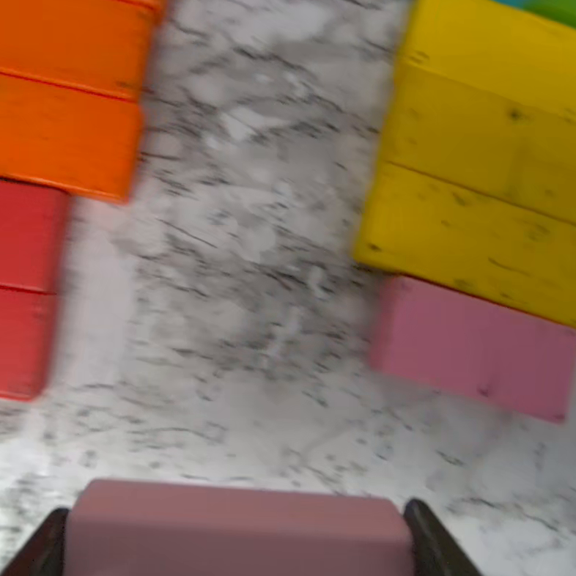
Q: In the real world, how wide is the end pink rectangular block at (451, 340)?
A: approx. 2.8 cm
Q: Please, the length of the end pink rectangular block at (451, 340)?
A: approx. 6.2 cm
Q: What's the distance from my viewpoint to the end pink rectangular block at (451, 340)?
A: approx. 15.2 cm
